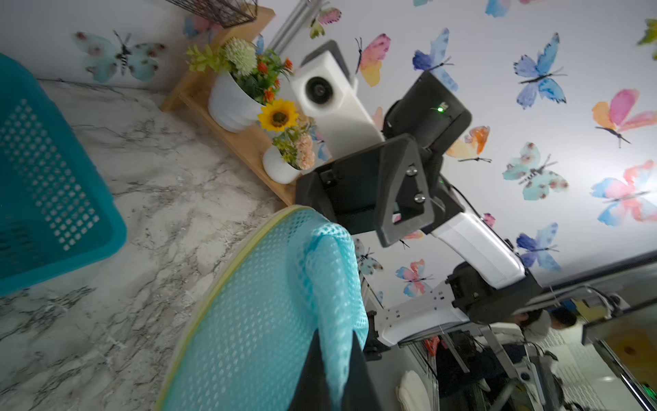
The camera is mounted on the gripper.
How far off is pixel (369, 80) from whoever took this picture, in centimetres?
approximately 67.2 cm
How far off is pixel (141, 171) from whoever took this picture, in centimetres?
approximately 43.6 cm
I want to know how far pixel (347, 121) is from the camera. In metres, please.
approximately 0.181 m
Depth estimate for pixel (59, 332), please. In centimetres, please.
approximately 27.7 cm
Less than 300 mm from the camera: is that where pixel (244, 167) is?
no
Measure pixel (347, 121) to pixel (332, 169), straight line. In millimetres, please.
approximately 38 mm
